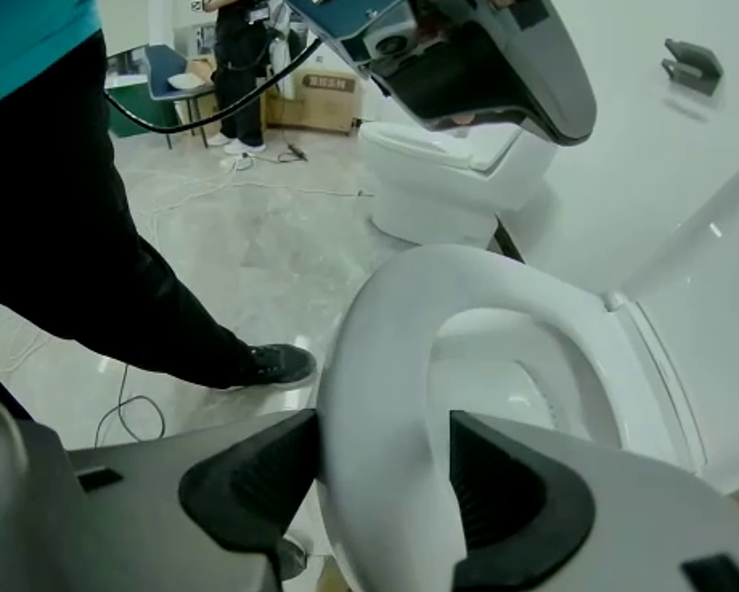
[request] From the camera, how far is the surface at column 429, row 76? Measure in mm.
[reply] 116 mm.
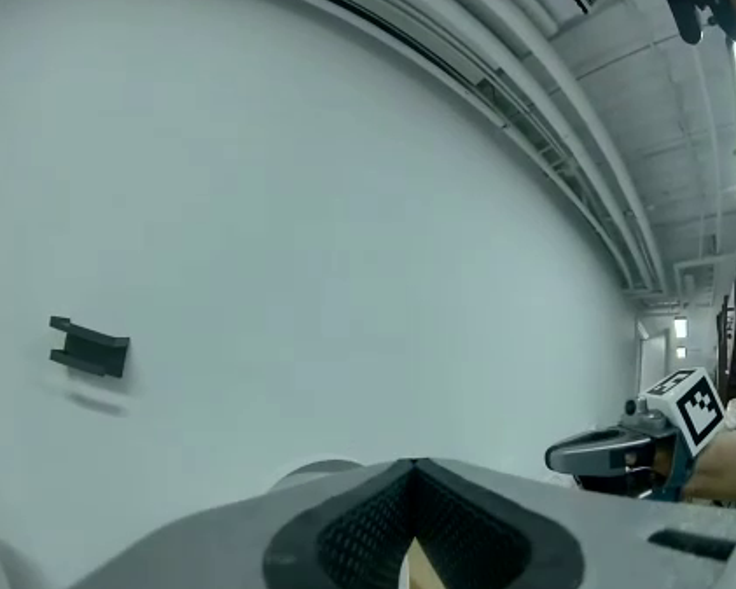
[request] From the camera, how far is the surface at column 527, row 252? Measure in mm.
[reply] 1294 mm.
